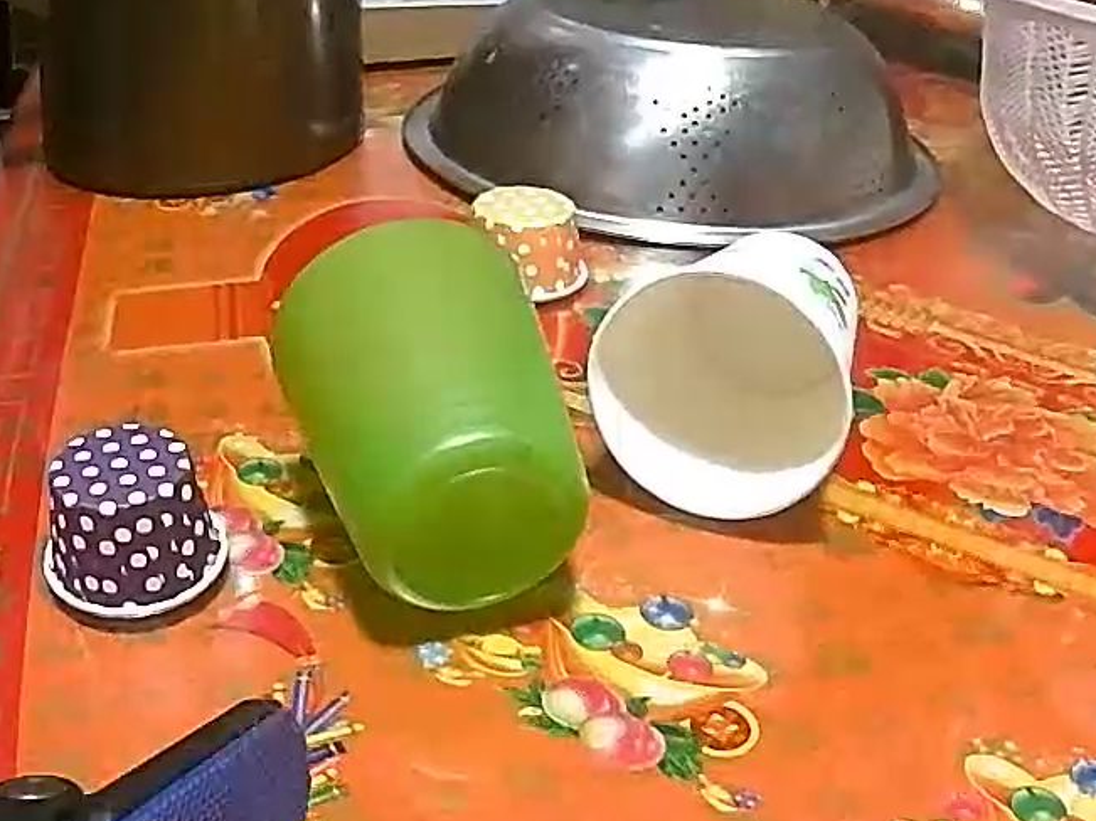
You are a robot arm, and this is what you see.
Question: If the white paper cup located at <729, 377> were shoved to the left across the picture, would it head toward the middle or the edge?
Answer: The middle

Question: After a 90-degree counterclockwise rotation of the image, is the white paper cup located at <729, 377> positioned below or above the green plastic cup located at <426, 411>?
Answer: Above

